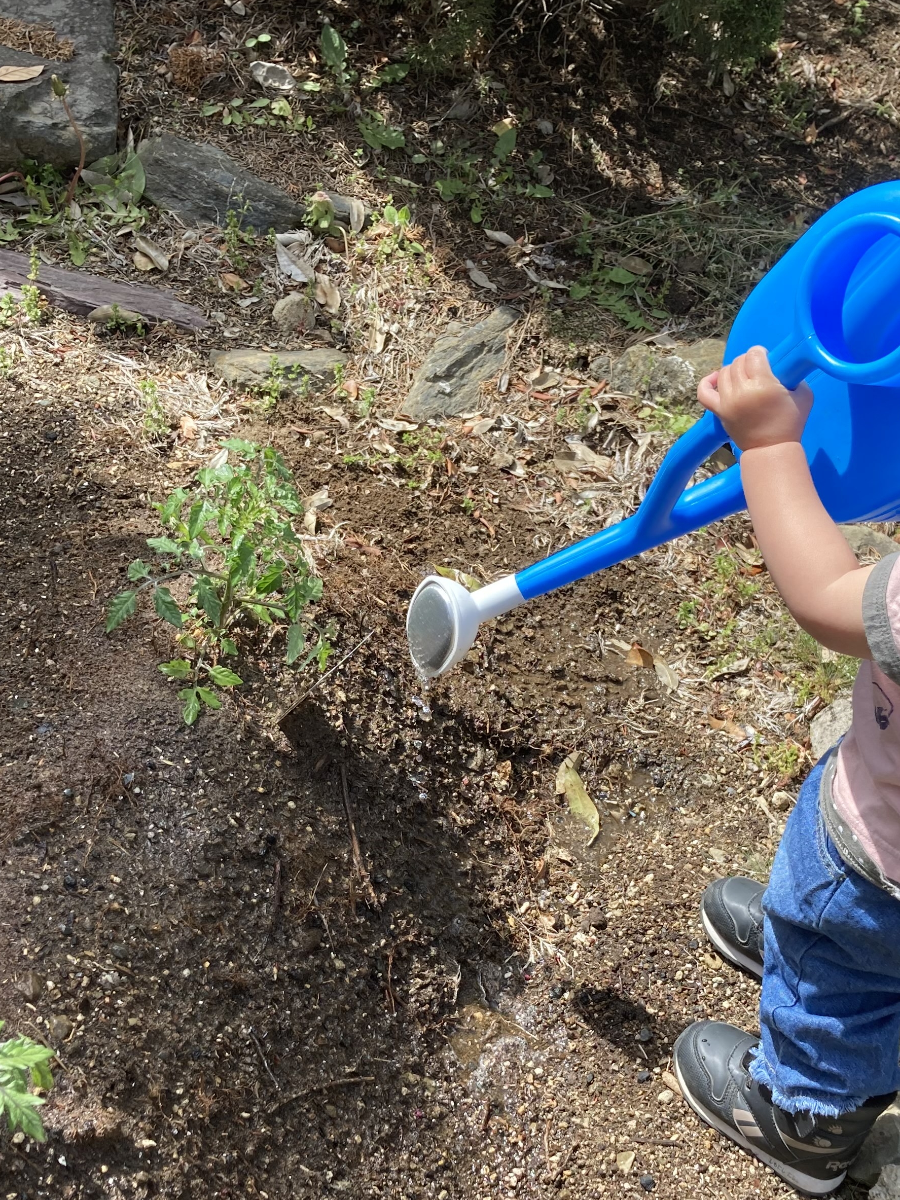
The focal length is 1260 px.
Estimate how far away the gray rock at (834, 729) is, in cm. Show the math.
Endpoints: (847, 690), (815, 760)
Real span ~ 16.8 cm
Span in the image = sqrt((847 - 815)**2 + (760 - 690)**2) = 77 px
Distance from the camera = focal length * real span / span in the image = 1260 * 16.8 / 77 = 274.9 cm
